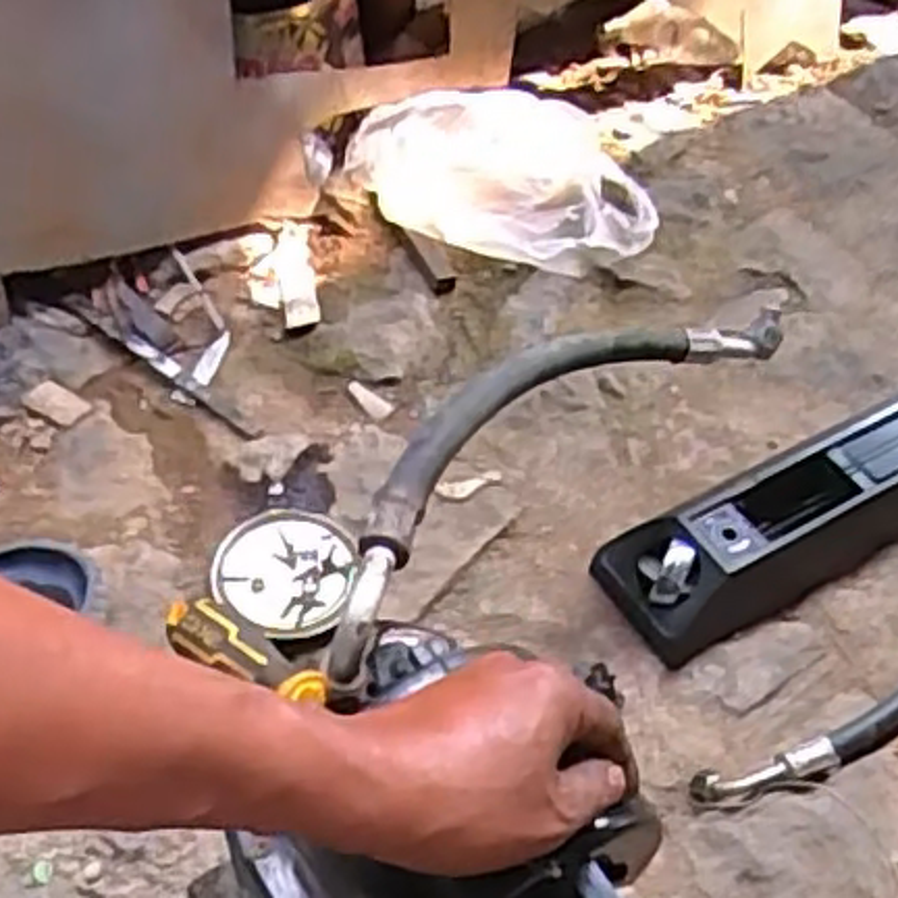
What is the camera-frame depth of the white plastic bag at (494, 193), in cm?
111.1
